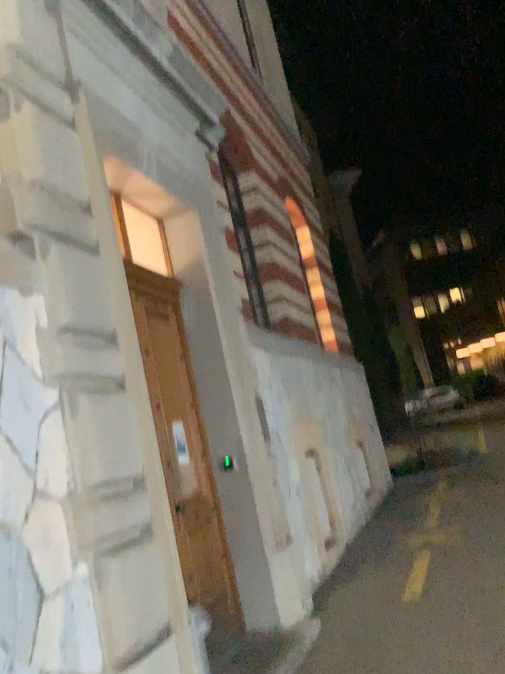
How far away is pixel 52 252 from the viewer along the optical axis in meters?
3.70

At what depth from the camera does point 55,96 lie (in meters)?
4.07

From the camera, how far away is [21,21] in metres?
3.97

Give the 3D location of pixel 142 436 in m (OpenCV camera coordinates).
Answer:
(-0.59, 0.53, 3.99)

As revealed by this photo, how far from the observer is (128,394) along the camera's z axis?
3937 millimetres

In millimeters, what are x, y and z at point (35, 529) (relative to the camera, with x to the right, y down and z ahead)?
(-896, 791, 3067)

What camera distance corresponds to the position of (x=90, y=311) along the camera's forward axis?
12.7ft

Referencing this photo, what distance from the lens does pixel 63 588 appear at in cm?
317

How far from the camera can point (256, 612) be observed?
5010 mm

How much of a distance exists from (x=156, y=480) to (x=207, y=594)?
41.2 inches

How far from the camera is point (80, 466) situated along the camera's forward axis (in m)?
3.47

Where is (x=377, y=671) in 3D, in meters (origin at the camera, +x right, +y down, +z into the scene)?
(0.73, 1.96, 4.47)

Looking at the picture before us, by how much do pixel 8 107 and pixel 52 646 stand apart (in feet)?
8.42

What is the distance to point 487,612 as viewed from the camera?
4.99m

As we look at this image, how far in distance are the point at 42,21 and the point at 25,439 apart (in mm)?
2445
